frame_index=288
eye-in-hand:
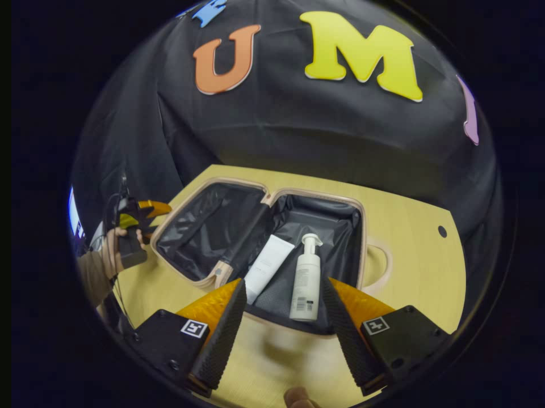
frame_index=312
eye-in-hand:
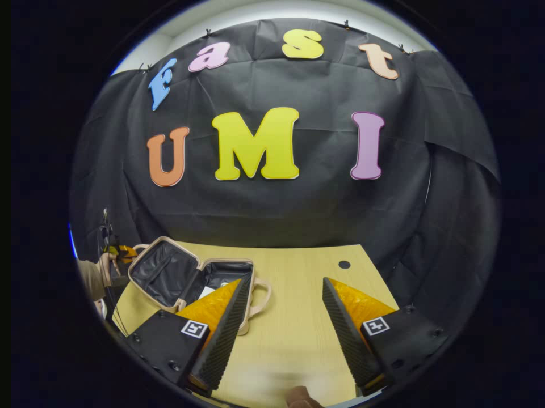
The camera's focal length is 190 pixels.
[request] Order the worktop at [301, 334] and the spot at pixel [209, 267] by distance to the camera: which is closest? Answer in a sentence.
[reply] Out of the worktop at [301, 334] and the spot at pixel [209, 267], closest to the camera is the worktop at [301, 334].
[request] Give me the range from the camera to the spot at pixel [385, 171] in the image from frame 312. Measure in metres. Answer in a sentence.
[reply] Seen from the camera, the spot at pixel [385, 171] in the image from frame 312 lies at a depth of 0.731 m.
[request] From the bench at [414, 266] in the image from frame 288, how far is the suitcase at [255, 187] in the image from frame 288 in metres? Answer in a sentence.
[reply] distance from the bench at [414, 266] in the image from frame 288 to the suitcase at [255, 187] in the image from frame 288 is roughly 0.481 m
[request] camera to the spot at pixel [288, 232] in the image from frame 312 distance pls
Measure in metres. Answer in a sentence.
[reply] The depth at the spot at pixel [288, 232] in the image from frame 312 is 0.852 m.
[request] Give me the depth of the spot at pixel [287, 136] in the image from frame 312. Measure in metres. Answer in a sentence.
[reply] From the look of it, the spot at pixel [287, 136] in the image from frame 312 is 0.696 m from the camera.
